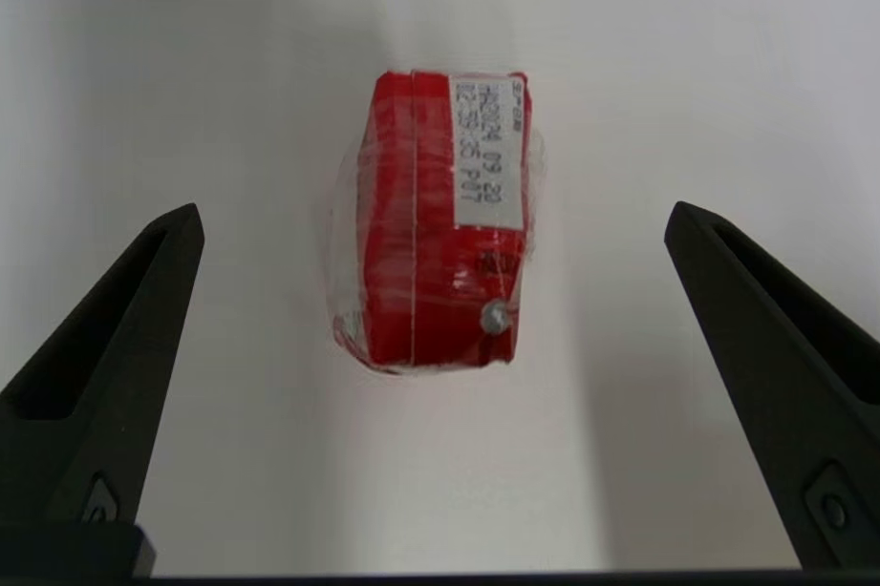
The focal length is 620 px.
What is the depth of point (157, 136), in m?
0.186
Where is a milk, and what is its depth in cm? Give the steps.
Position in the image: (435, 219)
Opposite edges: (407, 372), (456, 73)
Span in pixels = sqrt((456 - 407)^2 + (372 - 73)^2) = 303 px
Actual span ≈ 4.8 cm
Distance = focal length * actual span / span in pixels = 620 * 4.8 / 303 = 9.8 cm
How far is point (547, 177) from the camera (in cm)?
19.5
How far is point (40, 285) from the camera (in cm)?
17.7
